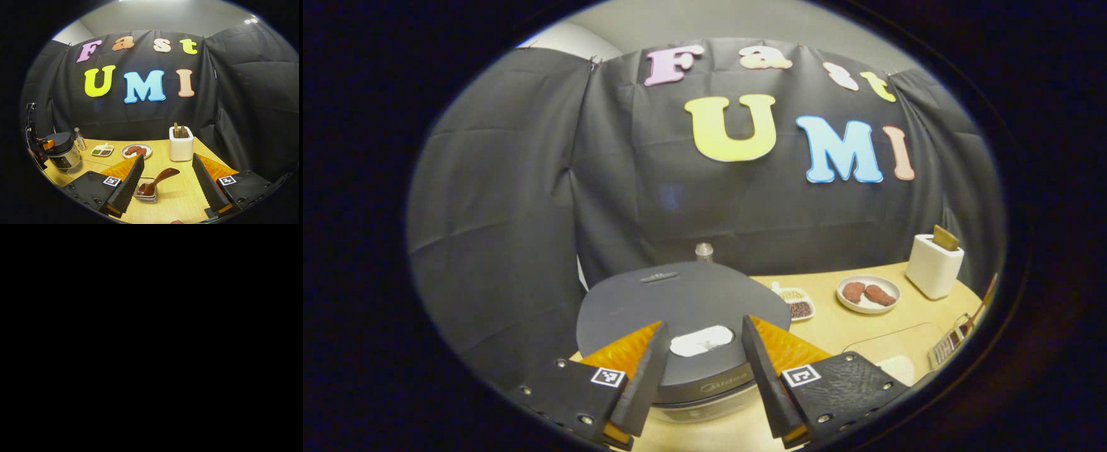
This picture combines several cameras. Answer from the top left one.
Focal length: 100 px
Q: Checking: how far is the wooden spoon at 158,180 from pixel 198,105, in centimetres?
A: 90.4 centimetres
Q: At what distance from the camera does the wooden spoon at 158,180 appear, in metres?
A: 0.205 metres
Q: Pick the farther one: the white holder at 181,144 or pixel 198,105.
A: pixel 198,105
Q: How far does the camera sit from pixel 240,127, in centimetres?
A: 53.6 centimetres
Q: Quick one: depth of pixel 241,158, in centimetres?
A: 44.5 centimetres
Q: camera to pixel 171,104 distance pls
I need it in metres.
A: 0.904 metres
